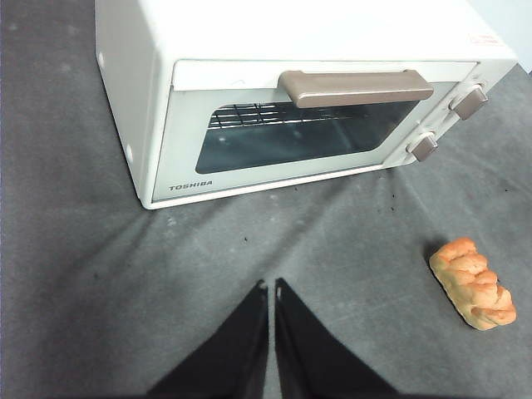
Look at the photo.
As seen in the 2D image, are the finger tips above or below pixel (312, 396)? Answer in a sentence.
The finger tips appear above pixel (312, 396) in the 2D image.

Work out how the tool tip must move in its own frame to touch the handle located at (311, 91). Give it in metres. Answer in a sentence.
Expressed in the hand's own frame, the displacement to the handle is 0.026 m right, 0.051 m up and 0.148 m forward.

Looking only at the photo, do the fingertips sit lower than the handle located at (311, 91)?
Yes.

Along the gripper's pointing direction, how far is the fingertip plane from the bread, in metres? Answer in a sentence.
Along where the gripper points, the separation between its tips and the bread is 0.227 m.

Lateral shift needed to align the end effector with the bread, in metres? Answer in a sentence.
Laterally, the bread lies away from the gripper tips by 0.225 m right.

